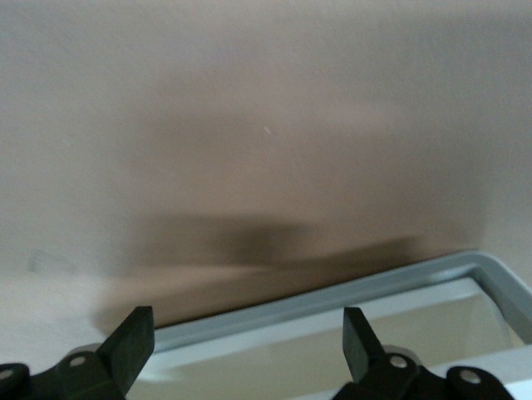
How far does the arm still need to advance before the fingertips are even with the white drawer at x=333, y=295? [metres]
0.041 meters.

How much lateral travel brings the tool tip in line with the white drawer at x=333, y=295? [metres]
Right by 0.052 meters.

